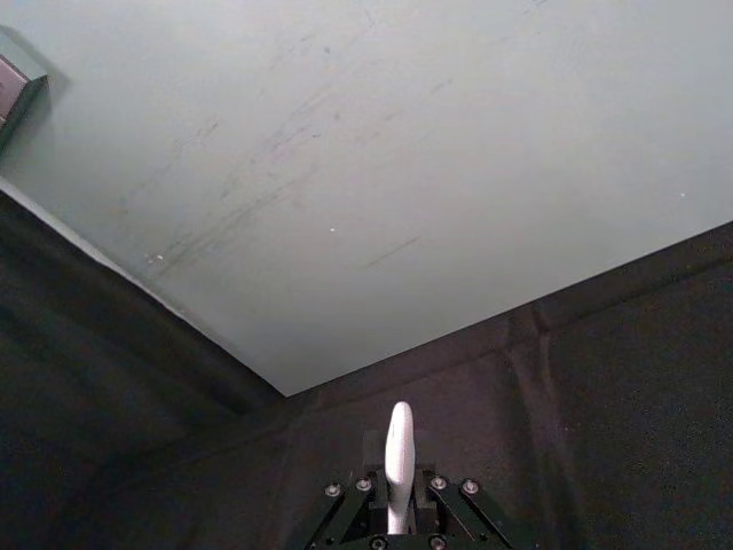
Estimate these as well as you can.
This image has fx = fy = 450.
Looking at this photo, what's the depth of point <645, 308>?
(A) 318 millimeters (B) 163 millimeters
A
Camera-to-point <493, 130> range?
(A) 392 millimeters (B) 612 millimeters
B
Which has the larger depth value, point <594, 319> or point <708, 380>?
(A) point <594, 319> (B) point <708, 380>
A
